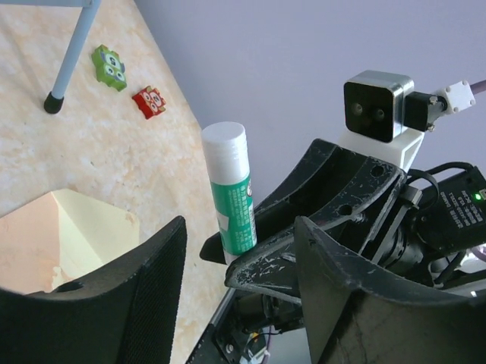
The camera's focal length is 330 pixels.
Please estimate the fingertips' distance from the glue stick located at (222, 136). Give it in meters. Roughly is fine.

approx 0.04 meters

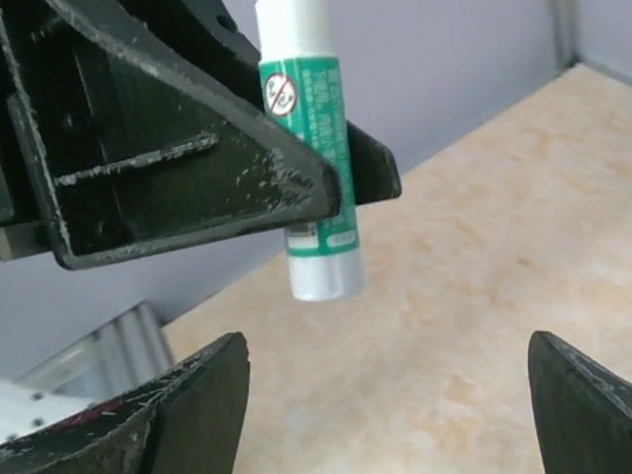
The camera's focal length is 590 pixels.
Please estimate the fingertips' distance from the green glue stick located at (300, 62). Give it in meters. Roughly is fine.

approx 0.07 meters

